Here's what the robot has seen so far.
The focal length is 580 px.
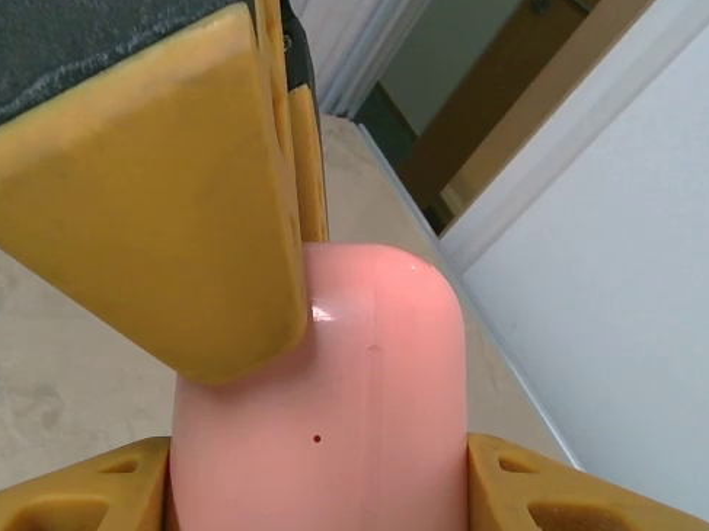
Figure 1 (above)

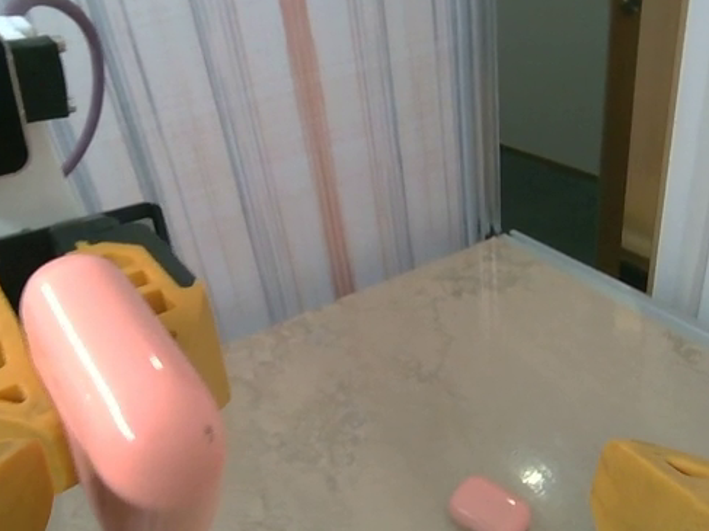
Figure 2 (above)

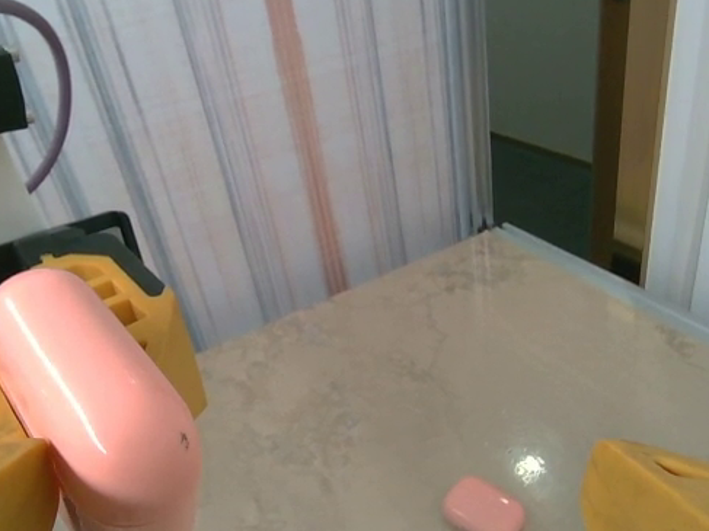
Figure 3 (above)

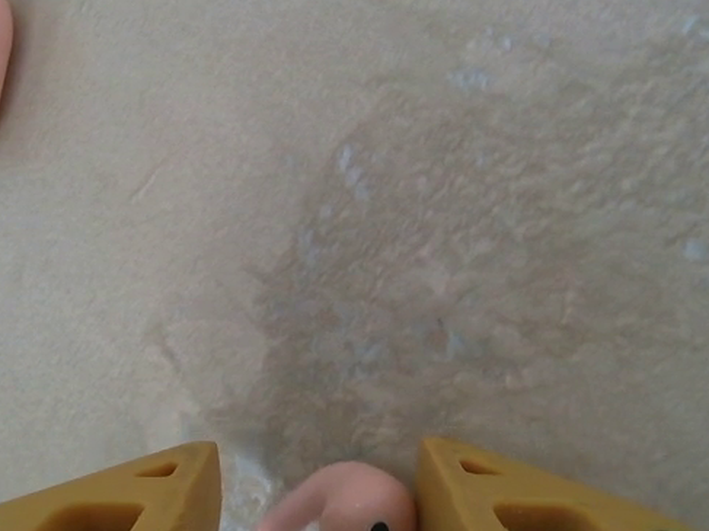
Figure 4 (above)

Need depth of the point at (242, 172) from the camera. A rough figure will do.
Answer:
111 mm
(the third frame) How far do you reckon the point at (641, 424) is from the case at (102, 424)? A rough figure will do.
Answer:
548 mm
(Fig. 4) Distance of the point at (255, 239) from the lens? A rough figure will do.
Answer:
109 mm
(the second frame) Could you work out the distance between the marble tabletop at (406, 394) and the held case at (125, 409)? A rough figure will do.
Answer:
544 mm
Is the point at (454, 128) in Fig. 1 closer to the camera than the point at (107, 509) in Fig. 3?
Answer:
nope
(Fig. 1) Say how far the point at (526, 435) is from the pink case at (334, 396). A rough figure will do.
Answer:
543 mm
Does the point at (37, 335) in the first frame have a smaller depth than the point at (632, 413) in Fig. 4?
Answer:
nope
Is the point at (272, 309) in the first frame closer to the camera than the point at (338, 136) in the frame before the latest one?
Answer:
yep
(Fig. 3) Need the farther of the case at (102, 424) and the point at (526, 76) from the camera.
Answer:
the point at (526, 76)
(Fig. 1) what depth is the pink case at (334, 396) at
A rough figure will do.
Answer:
79 mm
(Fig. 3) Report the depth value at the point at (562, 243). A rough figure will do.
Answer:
2384 mm
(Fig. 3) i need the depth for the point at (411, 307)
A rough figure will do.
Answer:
740 mm
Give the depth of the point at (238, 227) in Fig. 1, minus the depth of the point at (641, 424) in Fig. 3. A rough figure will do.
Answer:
-472 mm
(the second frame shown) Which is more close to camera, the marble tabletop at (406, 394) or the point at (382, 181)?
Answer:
the marble tabletop at (406, 394)
